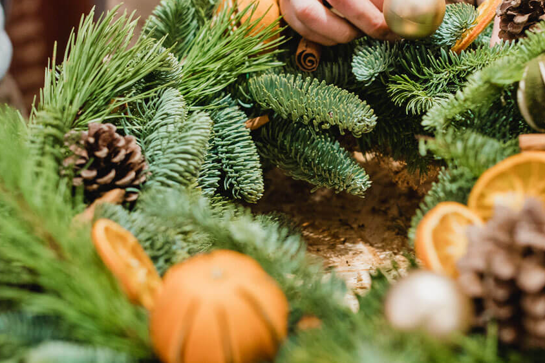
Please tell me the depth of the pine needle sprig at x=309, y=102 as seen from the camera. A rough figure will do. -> Close to 21 inches.
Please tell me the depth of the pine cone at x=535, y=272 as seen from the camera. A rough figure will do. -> Close to 15 inches.
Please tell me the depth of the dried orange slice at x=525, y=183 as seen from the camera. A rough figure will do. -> Close to 17 inches.
